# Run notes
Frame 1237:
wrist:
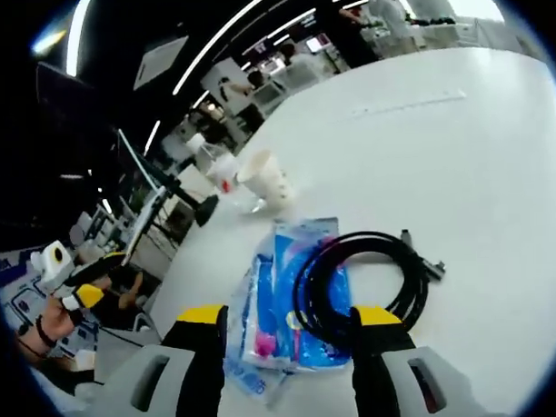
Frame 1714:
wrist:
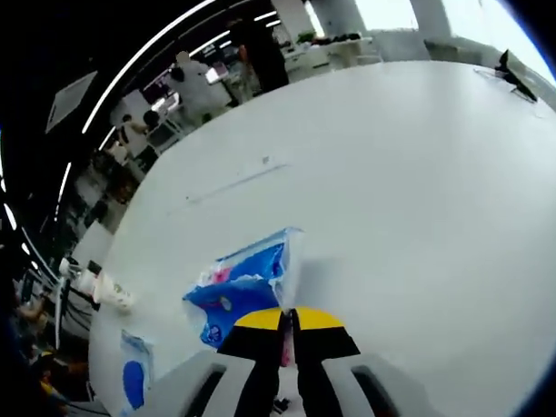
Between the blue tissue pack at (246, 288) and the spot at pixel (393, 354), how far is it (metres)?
0.135
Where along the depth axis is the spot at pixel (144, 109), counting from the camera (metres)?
2.723
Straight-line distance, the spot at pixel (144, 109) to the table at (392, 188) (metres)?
4.188
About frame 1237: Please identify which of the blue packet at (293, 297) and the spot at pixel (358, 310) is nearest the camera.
spot at pixel (358, 310)
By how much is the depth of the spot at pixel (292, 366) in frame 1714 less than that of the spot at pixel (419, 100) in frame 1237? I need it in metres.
0.129
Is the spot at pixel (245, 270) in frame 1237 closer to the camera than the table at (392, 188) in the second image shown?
No
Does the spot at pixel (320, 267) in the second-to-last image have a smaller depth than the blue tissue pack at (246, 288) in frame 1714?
No
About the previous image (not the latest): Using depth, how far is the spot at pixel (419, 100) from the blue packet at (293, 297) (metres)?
0.413
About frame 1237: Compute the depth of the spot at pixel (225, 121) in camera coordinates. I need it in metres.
3.588
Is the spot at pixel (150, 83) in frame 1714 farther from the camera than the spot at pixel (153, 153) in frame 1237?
No
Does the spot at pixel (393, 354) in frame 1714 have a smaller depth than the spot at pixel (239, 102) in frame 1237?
Yes
